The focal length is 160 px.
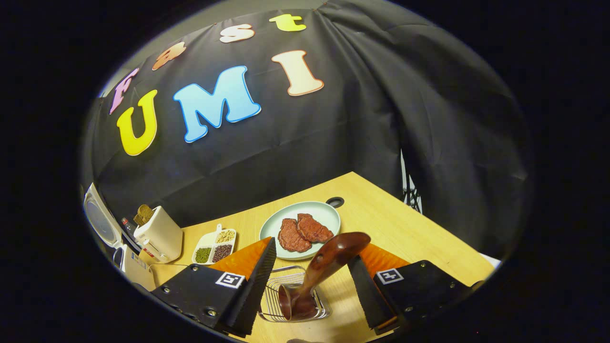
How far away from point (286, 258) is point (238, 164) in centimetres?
44.8

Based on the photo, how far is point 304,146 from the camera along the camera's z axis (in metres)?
0.596

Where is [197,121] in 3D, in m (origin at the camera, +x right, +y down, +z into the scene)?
(-0.439, -0.245, 0.469)

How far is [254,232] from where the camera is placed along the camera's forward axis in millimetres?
376

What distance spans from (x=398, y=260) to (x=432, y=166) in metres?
0.594

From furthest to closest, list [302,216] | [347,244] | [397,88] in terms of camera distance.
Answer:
[397,88], [302,216], [347,244]

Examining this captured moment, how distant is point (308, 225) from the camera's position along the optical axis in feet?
1.056

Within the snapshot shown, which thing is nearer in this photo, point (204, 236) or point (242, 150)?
point (204, 236)

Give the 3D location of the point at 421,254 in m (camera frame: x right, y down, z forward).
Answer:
(0.205, 0.160, 0.175)

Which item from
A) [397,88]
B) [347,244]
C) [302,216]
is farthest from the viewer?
[397,88]

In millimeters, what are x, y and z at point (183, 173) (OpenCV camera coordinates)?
(-511, -5, 493)

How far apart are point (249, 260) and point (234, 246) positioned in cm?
30.1

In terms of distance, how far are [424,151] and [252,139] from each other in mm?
689

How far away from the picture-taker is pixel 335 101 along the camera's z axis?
1.850 feet

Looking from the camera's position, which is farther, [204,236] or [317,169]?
[317,169]

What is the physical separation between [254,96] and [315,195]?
0.483 m

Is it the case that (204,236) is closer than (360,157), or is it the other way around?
(204,236)

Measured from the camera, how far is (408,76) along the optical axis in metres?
0.395

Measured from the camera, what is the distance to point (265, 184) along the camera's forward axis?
605mm

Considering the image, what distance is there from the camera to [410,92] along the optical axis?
42.6cm

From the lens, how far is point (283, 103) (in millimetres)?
541

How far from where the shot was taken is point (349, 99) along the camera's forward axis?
0.568 m

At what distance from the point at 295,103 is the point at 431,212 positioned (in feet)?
2.715
